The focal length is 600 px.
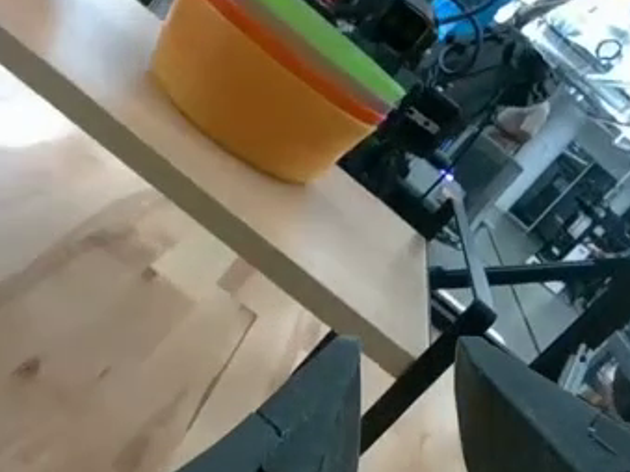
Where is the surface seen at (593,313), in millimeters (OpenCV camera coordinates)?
(377, 104, 786)

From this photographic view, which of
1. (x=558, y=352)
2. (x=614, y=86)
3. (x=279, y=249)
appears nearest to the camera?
(x=279, y=249)

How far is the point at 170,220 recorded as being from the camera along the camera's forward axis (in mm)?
525

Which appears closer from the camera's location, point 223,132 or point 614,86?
point 223,132

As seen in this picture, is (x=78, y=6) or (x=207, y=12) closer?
(x=207, y=12)

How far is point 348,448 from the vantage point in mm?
82

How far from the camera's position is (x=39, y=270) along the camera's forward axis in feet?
1.22

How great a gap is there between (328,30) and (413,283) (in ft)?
0.40

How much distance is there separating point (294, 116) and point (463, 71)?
1.665 ft

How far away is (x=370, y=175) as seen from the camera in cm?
72.8

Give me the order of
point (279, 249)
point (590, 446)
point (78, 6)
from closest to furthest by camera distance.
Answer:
1. point (590, 446)
2. point (279, 249)
3. point (78, 6)

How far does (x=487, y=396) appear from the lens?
84 millimetres

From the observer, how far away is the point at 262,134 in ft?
0.87

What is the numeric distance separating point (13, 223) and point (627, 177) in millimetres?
4014

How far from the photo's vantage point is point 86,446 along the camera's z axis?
287 millimetres

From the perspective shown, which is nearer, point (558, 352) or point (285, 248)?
point (285, 248)

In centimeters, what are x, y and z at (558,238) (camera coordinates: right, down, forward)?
(159.0, 1.9, 383.1)

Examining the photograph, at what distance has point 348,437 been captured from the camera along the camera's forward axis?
0.268ft

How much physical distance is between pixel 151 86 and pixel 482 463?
228mm

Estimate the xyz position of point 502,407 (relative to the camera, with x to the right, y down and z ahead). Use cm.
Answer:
(2.5, 2.3, 7.9)

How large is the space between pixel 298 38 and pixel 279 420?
20.6cm

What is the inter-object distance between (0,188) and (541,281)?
2.071 ft

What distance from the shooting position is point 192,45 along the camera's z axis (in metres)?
0.26
